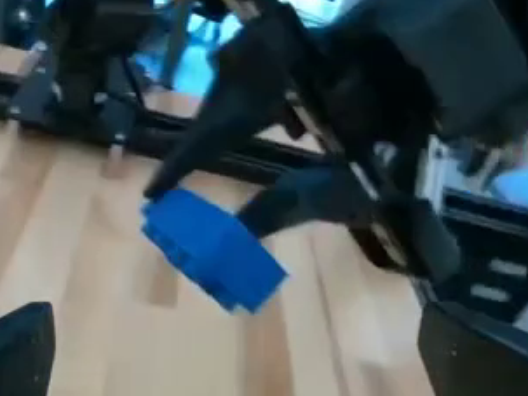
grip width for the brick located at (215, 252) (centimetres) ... 2.6
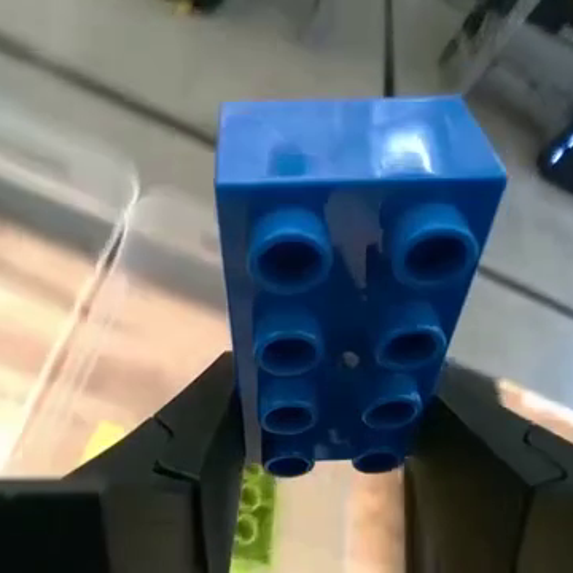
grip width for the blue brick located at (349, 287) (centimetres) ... 3.3
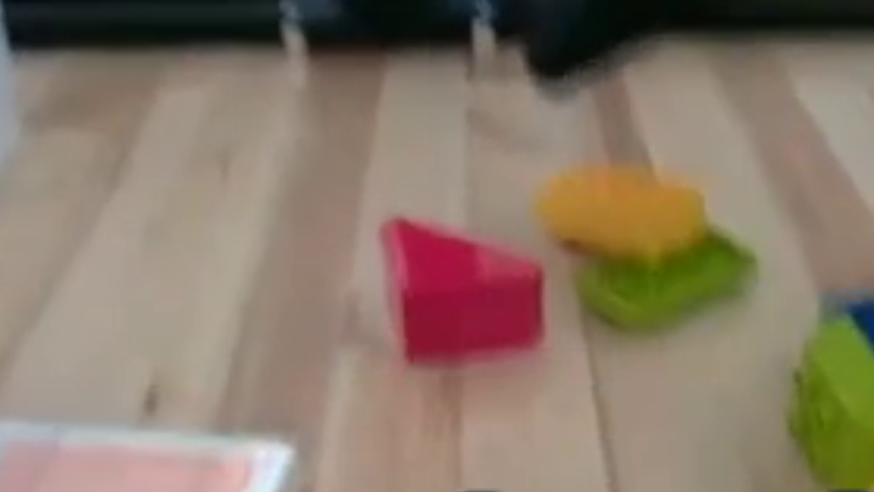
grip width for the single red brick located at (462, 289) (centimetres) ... 5.3
